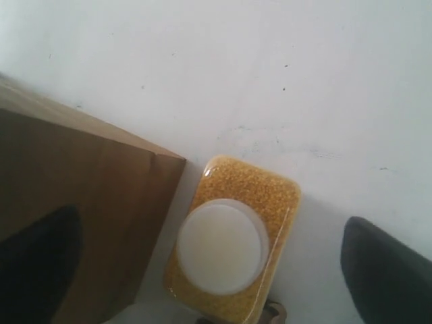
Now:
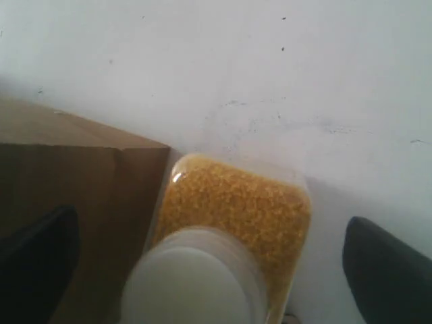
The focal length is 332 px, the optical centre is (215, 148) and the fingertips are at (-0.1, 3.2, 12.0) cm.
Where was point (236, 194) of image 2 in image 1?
[251, 182]
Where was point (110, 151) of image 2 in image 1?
[149, 154]
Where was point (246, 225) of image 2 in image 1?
[256, 203]
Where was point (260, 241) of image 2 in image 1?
[265, 213]
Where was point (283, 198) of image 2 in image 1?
[282, 186]
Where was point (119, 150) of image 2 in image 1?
[154, 154]
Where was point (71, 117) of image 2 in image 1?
[117, 127]
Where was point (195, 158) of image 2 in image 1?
[223, 157]
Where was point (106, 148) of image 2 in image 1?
[148, 151]
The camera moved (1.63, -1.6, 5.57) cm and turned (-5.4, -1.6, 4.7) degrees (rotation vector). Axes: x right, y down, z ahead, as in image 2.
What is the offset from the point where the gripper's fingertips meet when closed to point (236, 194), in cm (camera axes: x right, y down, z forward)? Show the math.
Match in image 1: (251, 182)
Lens distortion: small
With the camera's turn undone = (251, 182) rotated by (5.4, 1.6, -4.7) degrees = (262, 147)
Disparity in y = 147 - 194 = -47 px
Pixels from centre = 147 - 148 = -1 px
Depth = (focal length * move down - pixels from centre * move ahead) / disparity = (332 * (-1.6) - (-1) * 5.57) / (-47) = (-531.2 - (-5.57)) / (-47) = -525.63 / (-47) = 11.2 cm
Right of the camera = (x - centre x) * depth / focal length = (236 - 215) * 11.2 / 332 = 0.7 cm
Down from the camera = (y - centre y) * depth / focal length = (194 - 148) * 11.2 / 332 = 1.6 cm
Offset = (right, down, depth) - fingertips = (0.7, 1.6, 11.2) - (-0.1, 3.2, 12.0) = (0.8, -1.6, -0.8) cm
If I closed now, would that point be between the fingertips? no
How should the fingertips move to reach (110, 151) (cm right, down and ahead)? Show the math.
Match in image 1: (149, 154)
Lens distortion: small
With the camera's turn undone = (149, 154) rotated by (5.4, 1.6, -4.7) degrees = (158, 128)
Disparity in x = 158 - 110 = 48 px
Pixels from centre = 158 - 215 = -57 px
Depth = (focal length * move right - pixels from centre * move ahead) / disparity = (332 * 1.63 - (-57) * 5.57) / 48 = (541.16 - (-317.49)) / 48 = 858.65 / 48 = 17.9 cm
Right of the camera = (x - centre x) * depth / focal length = (110 - 215) * 17.9 / 332 = -5.7 cm
Down from the camera = (y - centre y) * depth / focal length = (151 - 148) * 17.9 / 332 = 0.2 cm
Offset = (right, down, depth) - fingertips = (-5.7, 0.2, 17.9) - (-0.1, 3.2, 12.0) = (-5.6, -3.0, 5.9) cm
If I closed now, would that point be between the fingertips? no
